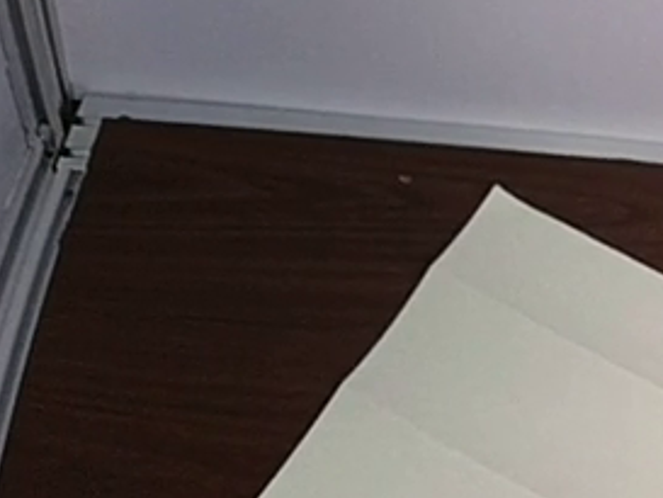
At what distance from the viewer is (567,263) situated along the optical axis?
46.6 cm

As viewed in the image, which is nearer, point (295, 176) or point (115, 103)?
point (295, 176)

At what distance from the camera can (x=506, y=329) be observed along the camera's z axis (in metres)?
0.44

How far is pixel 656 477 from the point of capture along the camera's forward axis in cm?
38.4

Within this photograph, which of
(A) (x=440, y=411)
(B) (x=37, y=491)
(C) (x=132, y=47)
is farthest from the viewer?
(C) (x=132, y=47)

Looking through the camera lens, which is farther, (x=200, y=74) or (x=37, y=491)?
(x=200, y=74)

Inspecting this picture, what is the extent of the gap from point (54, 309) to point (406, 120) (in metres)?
0.26

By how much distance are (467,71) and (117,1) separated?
0.755 feet

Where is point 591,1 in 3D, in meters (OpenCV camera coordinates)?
(0.156, -0.150, 0.462)

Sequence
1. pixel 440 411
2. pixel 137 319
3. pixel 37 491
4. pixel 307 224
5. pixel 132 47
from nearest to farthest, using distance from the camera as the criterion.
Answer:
1. pixel 37 491
2. pixel 440 411
3. pixel 137 319
4. pixel 307 224
5. pixel 132 47

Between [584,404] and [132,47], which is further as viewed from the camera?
[132,47]

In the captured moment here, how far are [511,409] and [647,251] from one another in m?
0.15

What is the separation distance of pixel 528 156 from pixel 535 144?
14 millimetres

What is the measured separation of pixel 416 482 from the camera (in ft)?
1.26

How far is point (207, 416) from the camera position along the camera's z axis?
404 millimetres

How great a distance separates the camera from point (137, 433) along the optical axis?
0.40 m

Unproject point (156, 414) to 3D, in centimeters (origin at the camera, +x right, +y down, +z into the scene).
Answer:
(-8.9, 8.3, 40.3)

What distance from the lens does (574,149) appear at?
0.53 m

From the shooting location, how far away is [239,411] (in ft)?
1.33

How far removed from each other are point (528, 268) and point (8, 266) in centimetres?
31.9

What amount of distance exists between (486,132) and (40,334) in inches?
12.16

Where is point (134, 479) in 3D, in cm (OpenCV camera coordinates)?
(-9.7, 11.1, 38.1)

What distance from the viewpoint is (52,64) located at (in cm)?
52.0
